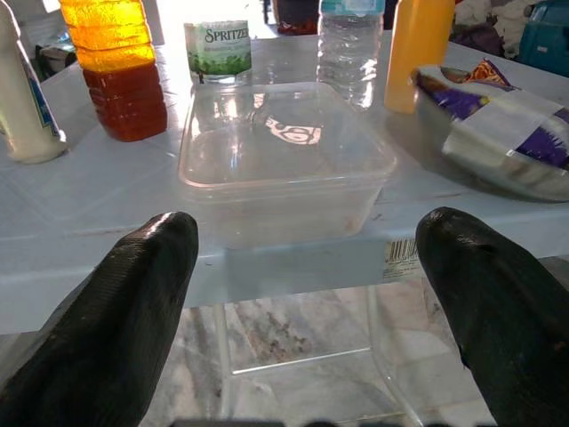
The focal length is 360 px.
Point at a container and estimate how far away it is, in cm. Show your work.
Position in the image: (109, 33)
Edges: (84, 75), (153, 52)
Apparent size = sqrt((153 - 84)**2 + (75 - 52)**2) = 73 px
Physical size ~ 6.3 cm
Distance = focal length * physical size / apparent size = 360 * 6.3 / 73 = 31.1 cm
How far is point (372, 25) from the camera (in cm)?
35.5
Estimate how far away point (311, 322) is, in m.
1.058
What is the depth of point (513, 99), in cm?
26.6
